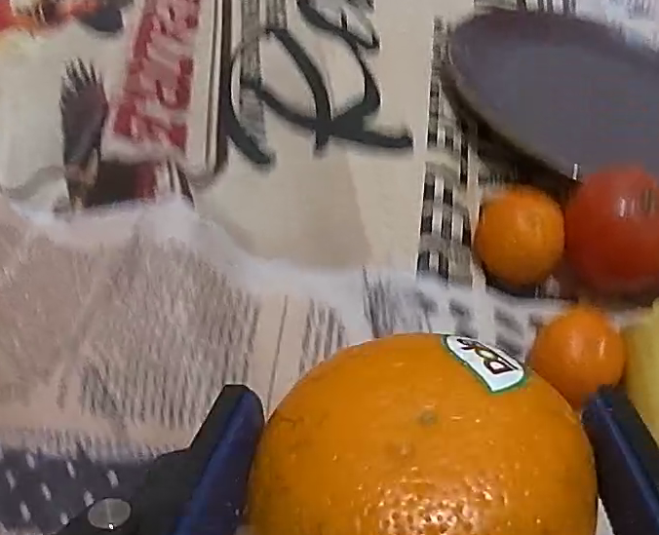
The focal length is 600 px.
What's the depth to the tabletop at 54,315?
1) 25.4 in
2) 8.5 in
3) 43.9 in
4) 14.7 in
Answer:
2)
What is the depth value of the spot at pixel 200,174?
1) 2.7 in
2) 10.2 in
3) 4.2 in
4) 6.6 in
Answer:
2)
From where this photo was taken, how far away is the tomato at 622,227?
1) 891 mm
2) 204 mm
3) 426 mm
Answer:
2)
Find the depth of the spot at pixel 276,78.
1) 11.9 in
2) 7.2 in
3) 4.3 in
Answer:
1)
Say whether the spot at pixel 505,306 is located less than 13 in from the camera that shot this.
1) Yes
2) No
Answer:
1)
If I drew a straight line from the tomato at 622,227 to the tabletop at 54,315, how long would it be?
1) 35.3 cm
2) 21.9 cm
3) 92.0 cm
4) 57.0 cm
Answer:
2)
